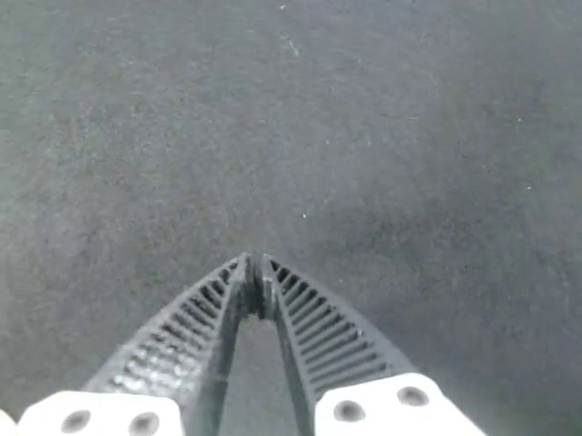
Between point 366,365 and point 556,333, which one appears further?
point 556,333

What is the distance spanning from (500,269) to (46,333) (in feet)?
0.603

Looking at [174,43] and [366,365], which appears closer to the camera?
[366,365]

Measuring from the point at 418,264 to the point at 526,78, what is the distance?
96 millimetres

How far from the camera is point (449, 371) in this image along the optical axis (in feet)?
0.512

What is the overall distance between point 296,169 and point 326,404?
0.116 m

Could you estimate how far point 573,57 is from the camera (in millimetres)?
180

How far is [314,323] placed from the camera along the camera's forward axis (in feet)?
0.331

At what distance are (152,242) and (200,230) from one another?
21 millimetres

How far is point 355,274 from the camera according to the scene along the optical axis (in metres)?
0.166

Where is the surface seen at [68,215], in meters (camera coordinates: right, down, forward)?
(-0.095, 0.002, 0.181)

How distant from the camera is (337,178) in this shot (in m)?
0.177

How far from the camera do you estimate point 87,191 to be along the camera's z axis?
184 millimetres

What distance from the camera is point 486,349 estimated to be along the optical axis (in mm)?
156

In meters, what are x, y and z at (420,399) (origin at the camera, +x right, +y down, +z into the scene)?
(0.026, 0.036, 0.079)

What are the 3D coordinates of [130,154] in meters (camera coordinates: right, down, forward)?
(-0.070, -0.026, 0.186)

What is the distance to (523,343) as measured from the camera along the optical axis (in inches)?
6.13

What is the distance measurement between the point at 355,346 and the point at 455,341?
0.084 metres

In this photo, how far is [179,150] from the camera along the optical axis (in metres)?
0.186

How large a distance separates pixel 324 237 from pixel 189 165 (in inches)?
2.66
